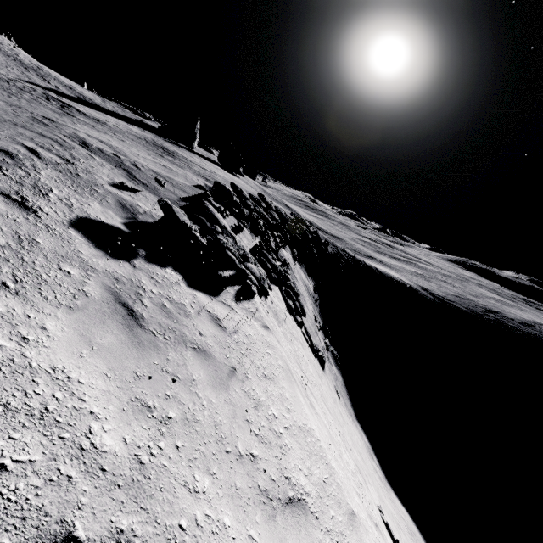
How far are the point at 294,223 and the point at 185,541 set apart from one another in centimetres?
3215

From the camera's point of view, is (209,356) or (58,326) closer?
(58,326)

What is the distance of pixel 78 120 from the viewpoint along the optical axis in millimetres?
19172

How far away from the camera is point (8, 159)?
5.25 metres

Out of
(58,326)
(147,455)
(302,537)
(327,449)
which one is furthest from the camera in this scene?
(327,449)

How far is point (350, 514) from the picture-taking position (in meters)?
4.45

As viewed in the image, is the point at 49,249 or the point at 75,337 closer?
the point at 75,337

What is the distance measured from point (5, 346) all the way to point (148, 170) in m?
12.2

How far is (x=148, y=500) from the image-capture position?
8.05ft

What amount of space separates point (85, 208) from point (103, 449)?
5111 mm

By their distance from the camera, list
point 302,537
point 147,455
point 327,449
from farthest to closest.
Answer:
point 327,449
point 302,537
point 147,455

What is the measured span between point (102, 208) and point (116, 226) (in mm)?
765

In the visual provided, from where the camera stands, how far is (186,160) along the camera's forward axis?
27938 millimetres

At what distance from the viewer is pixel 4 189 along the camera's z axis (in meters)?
4.30

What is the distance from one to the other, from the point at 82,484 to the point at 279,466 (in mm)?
2816

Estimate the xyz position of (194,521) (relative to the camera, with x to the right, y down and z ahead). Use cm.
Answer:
(-75, 243, 264)

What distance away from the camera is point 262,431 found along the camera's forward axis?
438cm

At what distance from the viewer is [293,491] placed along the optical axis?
393cm

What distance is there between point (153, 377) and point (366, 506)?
6795 mm

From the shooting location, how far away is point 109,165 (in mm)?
10555

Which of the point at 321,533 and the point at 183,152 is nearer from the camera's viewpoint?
the point at 321,533

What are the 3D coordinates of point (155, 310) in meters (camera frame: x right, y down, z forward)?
(-1.98, 0.68, 4.65)

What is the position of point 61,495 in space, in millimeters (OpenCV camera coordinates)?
(-1551, 1658, 2006)
